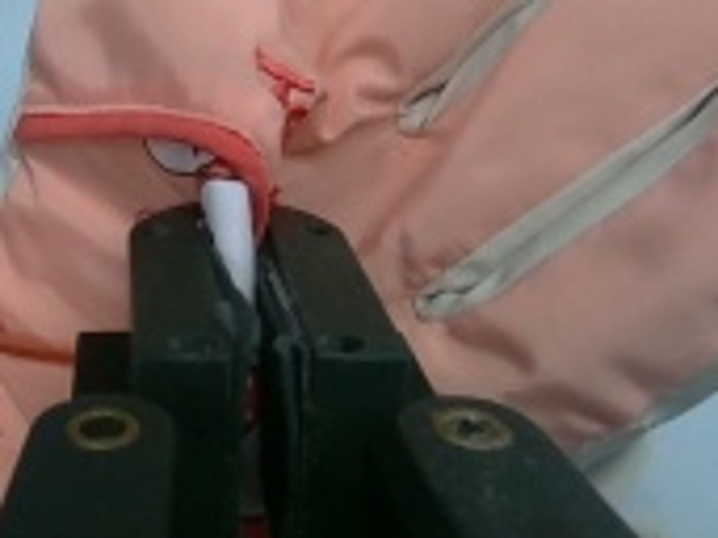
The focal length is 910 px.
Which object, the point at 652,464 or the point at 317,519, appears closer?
the point at 317,519

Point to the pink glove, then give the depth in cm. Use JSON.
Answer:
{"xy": [522, 86], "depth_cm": 11.6}

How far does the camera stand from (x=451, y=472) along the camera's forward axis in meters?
0.071

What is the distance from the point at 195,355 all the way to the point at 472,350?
0.046 metres

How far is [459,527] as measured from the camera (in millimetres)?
65

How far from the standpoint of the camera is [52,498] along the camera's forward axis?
6.2 cm

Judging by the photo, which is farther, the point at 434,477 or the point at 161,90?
the point at 161,90

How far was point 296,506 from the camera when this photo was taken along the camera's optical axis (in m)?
0.083

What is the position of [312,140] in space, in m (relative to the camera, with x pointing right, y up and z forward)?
(-0.007, 0.018, 0.126)

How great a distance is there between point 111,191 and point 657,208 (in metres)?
0.067

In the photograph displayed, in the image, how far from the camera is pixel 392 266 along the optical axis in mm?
121

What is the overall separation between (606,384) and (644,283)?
0.013 meters

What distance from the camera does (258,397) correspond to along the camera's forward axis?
0.092 m

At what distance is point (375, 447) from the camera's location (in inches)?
3.15

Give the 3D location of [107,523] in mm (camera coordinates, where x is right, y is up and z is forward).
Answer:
(-17, -17, 61)

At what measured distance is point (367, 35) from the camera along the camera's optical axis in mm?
121

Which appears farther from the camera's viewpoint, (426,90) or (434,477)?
(426,90)

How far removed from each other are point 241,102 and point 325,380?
44mm
